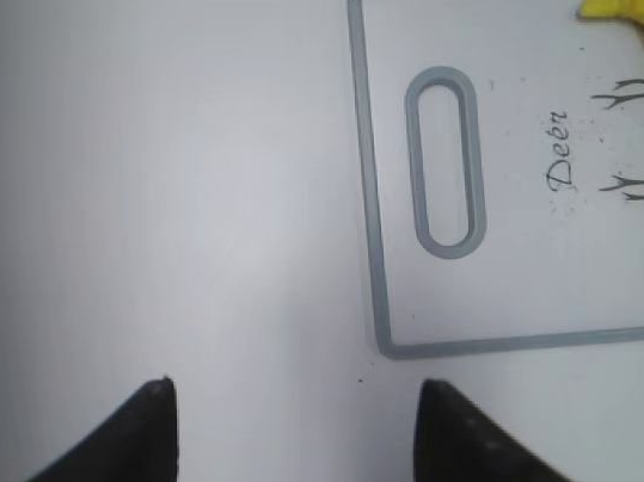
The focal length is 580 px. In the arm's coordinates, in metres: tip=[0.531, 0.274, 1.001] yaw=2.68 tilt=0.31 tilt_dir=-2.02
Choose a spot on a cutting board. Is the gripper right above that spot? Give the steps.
Cutting board: at (563, 263)
Where the gripper would land: (290, 306)
Offset right in the picture ≈ 0.158 m
Offset up in the picture ≈ 0.028 m
Picture right, in the arm's axes = (cos(yaw), sin(yaw)) = (cos(2.68), sin(2.68)) = (-0.895, 0.445)
Picture up, in the arm's axes = (-sin(yaw), cos(yaw)) = (-0.445, -0.895)
Move = offset right × picture right + offset up × picture up = 0.158 × (-0.895, 0.445) + 0.028 × (-0.445, -0.895) = (-0.154, 0.045) m
Target = tip + move = (0.531, 0.274) + (-0.154, 0.045) = (0.377, 0.319) m
Distance to move = √((-0.154)² + 0.045²) = 0.160 m
Lined up (within 0.02 m)? 0.160 ≥ 0.02, so no
